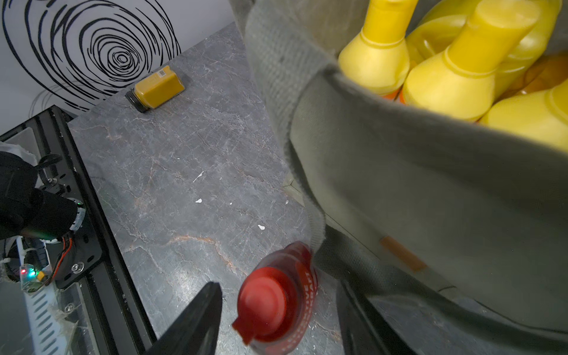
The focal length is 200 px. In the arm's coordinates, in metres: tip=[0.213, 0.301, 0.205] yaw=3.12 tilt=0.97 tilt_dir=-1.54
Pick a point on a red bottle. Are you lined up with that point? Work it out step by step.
Red bottle: at (276, 300)
Where the gripper would land if lowered vertically: (279, 289)
Offset right in the picture ≈ 0.000 m
Offset up in the picture ≈ -0.004 m
Picture right, in the arm's axes = (cos(yaw), sin(yaw)) = (cos(3.12), sin(3.12)) = (-1.000, 0.022)
Picture up, in the arm's axes = (-sin(yaw), cos(yaw)) = (-0.022, -1.000)
Move = offset right × picture right + offset up × picture up = 0.000 × (-1.000, 0.022) + (-0.004) × (-0.022, -1.000) = (0.000, 0.004) m
Goal = tip + move = (0.213, 0.301) + (0.000, 0.004) = (0.213, 0.305) m
Length of the move = √(0.000² + 0.004²) = 0.004 m
Lined up (within 0.02 m)? 0.004 < 0.02, so yes
